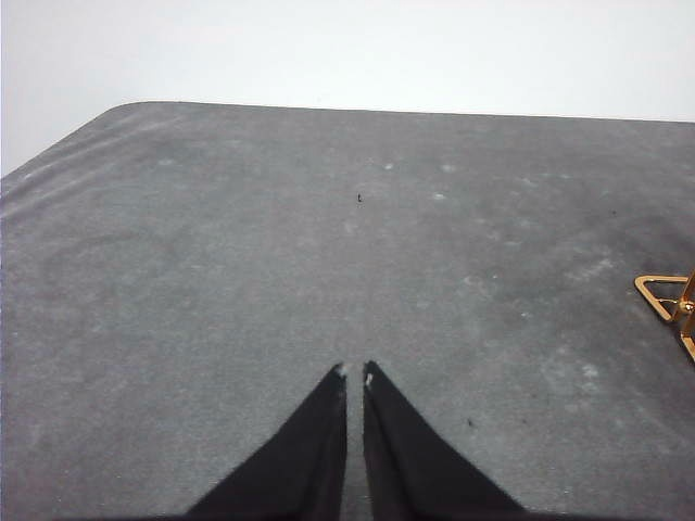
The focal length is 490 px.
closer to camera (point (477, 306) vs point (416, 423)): point (416, 423)
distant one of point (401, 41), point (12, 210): point (401, 41)
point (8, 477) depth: 22.6 cm
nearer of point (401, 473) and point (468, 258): point (401, 473)
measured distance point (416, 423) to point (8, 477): 22.8 cm
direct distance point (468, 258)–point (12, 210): 39.9 cm
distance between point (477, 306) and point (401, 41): 46.0 cm
